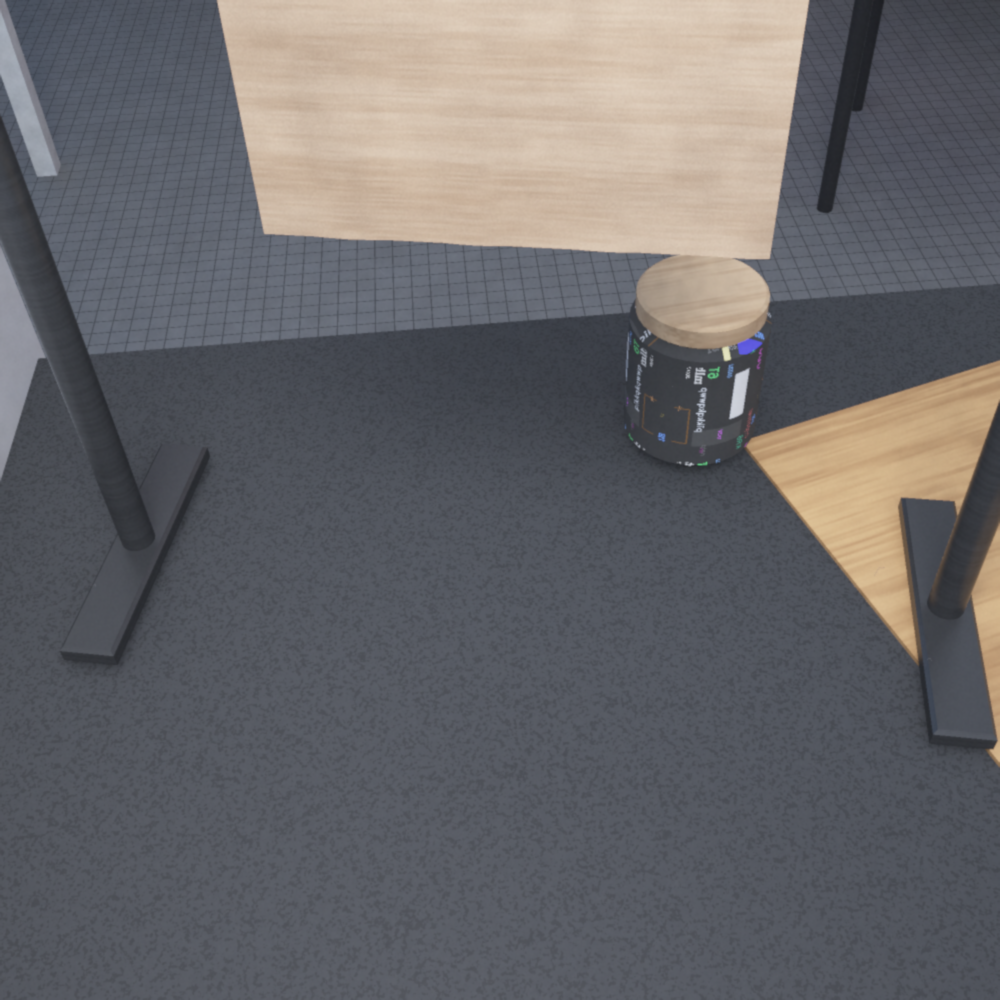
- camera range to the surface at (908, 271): 193.7 cm
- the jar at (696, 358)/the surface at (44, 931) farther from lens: the jar at (696, 358)
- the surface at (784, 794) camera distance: 55.8 cm
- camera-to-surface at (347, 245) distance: 204.8 cm
